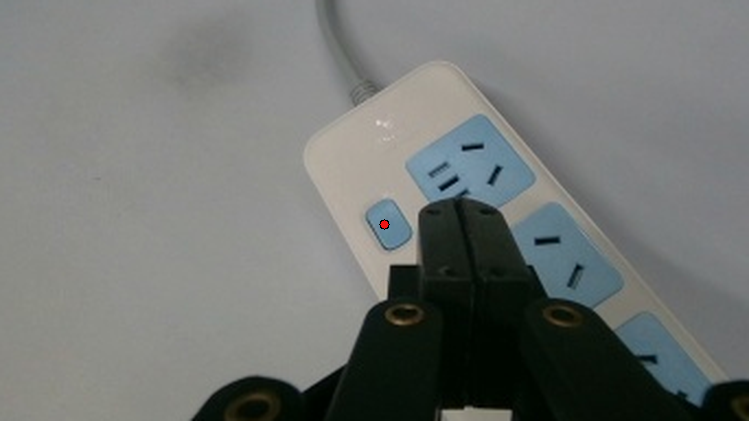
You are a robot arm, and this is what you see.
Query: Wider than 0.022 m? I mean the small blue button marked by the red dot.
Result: no
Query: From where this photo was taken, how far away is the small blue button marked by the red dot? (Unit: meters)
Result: Around 0.164 m.
